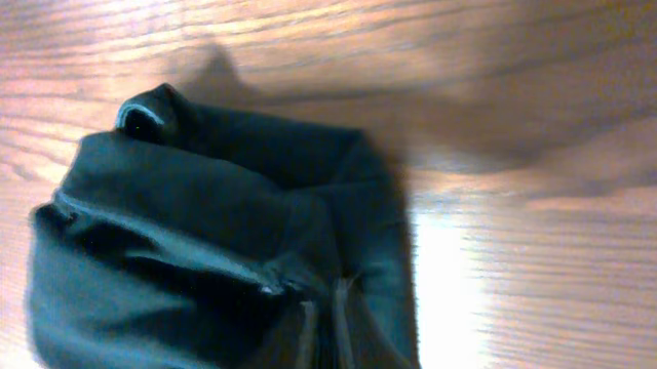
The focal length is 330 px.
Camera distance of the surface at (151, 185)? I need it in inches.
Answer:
Roughly 5.6 in.
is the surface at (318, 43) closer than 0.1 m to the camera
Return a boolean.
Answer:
False
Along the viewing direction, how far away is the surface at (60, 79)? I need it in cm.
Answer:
Roughly 22.3 cm.
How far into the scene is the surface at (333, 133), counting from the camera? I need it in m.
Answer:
Roughly 0.158 m.
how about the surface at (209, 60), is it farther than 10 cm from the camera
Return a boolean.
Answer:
True
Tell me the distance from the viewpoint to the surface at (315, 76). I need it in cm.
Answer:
Roughly 15.8 cm.
